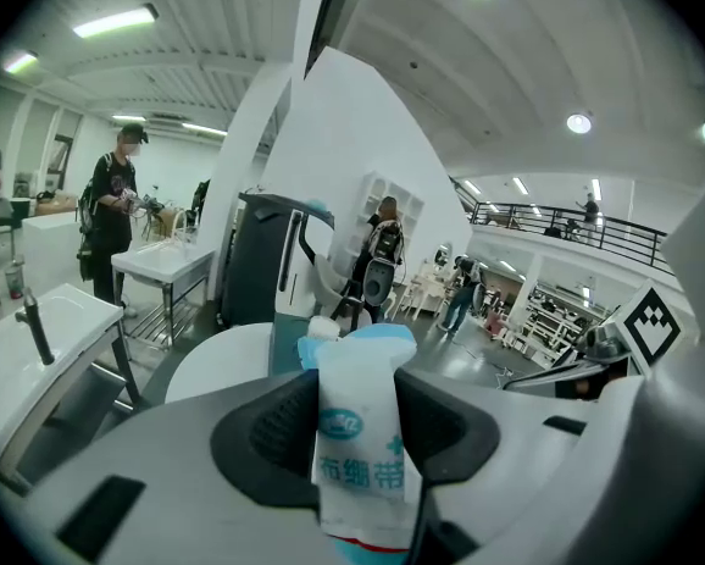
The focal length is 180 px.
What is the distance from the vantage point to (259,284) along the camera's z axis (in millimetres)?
1227

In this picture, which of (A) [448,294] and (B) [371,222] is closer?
(B) [371,222]

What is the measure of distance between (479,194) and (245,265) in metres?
8.433

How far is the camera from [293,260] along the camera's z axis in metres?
1.257

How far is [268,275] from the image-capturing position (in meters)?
1.229

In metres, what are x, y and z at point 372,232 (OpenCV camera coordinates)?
(0.209, -0.523, 1.882)

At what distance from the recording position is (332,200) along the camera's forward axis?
251.7 centimetres

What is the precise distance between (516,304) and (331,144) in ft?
17.817

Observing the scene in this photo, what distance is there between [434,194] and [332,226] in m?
2.622

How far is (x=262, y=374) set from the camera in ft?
1.118

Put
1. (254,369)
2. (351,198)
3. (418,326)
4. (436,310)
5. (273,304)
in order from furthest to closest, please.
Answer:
(436,310)
(418,326)
(351,198)
(273,304)
(254,369)

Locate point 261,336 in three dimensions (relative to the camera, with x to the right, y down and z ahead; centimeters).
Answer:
(-23.9, 14.2, 45.1)

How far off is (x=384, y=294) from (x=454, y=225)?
2.728 meters

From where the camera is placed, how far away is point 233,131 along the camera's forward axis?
1.176 m

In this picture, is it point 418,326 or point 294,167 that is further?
point 418,326

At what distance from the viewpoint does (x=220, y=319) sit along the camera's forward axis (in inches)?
49.01

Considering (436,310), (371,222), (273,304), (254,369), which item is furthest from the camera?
(436,310)

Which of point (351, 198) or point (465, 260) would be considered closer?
point (351, 198)

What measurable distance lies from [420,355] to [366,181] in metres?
2.528

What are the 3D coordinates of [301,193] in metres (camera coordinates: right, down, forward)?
(-0.702, -1.231, 2.363)

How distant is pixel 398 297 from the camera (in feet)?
9.068

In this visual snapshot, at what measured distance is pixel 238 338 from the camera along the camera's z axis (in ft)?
1.337

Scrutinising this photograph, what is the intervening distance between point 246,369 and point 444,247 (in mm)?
3900
